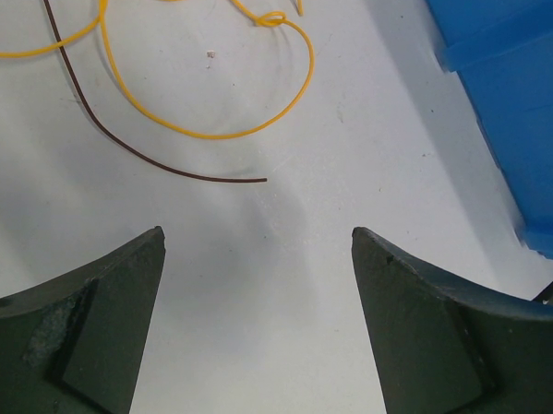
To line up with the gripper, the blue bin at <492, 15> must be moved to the left in this image.
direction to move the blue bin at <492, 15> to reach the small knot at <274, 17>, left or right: left
